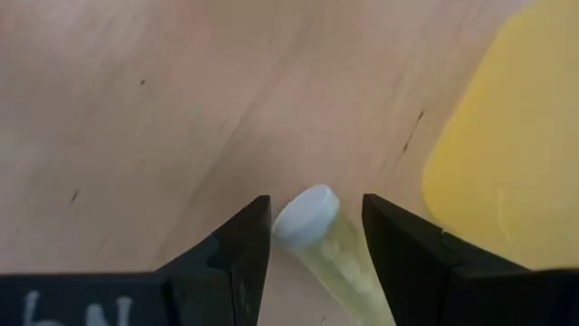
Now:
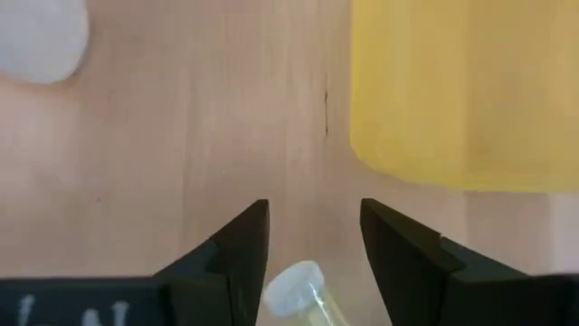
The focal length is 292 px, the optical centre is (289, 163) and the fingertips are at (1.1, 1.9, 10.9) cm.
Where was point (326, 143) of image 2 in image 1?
[396, 166]
